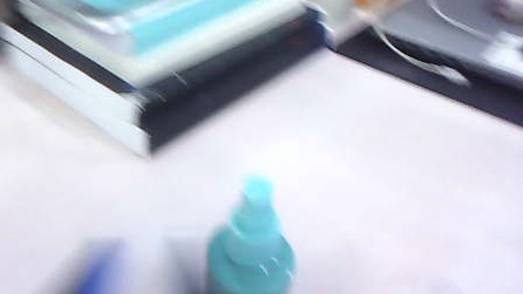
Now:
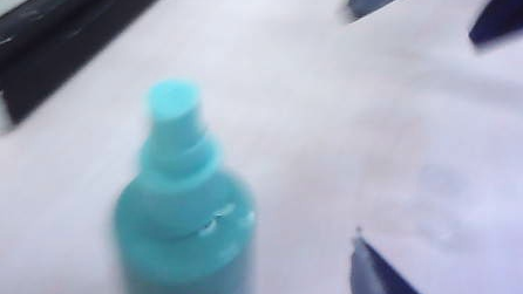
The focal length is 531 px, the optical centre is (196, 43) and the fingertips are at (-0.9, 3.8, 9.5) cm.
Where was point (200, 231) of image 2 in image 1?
[255, 270]
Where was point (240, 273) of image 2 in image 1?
out of view
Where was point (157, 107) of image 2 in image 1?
[246, 189]
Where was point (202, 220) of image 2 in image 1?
[257, 265]
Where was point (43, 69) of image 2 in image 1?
[180, 121]
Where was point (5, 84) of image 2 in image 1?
[154, 130]
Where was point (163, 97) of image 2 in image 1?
[250, 184]
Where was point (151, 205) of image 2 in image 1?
[230, 244]
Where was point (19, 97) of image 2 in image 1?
[159, 137]
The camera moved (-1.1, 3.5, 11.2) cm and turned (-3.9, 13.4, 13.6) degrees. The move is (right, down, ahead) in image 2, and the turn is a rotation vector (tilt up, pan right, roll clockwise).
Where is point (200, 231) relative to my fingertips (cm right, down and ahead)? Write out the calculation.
In image 1: (255, 270)
Lens distortion: small
Without the rotation = (255, 270) rotated by (3.9, -13.4, -13.6) degrees = (177, 222)
Shift in x = 177 - 200 = -23 px
Pixels from centre = 177 - 196 = -19 px
Depth = (focal length · move right - pixels from centre · move ahead) / shift = (531 · (-1.1) - (-19) · 11.2) / (-23) = (-584.1 - (-212.8)) / (-23) = -371.3 / (-23) = 16.1 cm
Right of the camera = (x - centre x) · depth / focal length = (200 - 196) · 16.1 / 531 = 0.1 cm
Down from the camera = (y - centre y) · depth / focal length = (231 - 43) · 16.1 / 531 = 5.7 cm
Offset = (right, down, depth) - fingertips = (0.1, 5.7, 16.1) - (-0.9, 3.8, 9.5) = (1.0, 1.9, 6.6) cm
Is that point where the fingertips would close? no
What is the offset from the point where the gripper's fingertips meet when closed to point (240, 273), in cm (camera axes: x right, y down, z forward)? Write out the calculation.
In image 1: out of view, so can't triangulate
Estimated depth ≈ 16.9 cm
Right of the camera = (x - centre x) · depth / focal length = (240 - 196) · 16.9 / 531 = 1.4 cm
Down from the camera = (y - centre y) · depth / focal length = (273 - 43) · 16.9 / 531 = 7.3 cm
Offset = (right, down, depth) - fingertips = (1.4, 7.3, 16.9) - (-0.9, 3.8, 9.5) = (2.3, 3.5, 7.4) cm
Is that point where the fingertips would close? no
